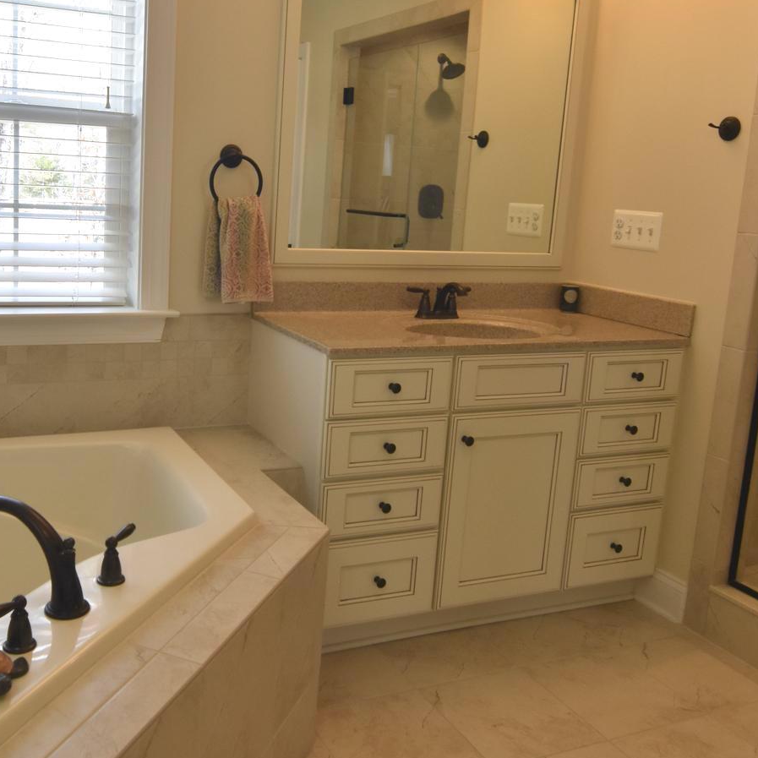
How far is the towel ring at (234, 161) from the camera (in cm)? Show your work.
Endpoints: (235, 144), (217, 204)
Actual span ≈ 18.9 cm
Span in pixels = sqrt((235 - 217)^2 + (204 - 144)^2) = 63 px
Focal length ≈ 820 px
Distance = focal length * actual span / span in pixels = 820 * 18.9 / 63 = 246.0 cm
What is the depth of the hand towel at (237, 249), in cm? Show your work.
Endpoints: (236, 196), (241, 303)
Actual span ≈ 32.7 cm
Span in pixels = sqrt((241 - 236)^2 + (303 - 196)^2) = 107 px
Distance = focal length * actual span / span in pixels = 820 * 32.7 / 107 = 250.6 cm
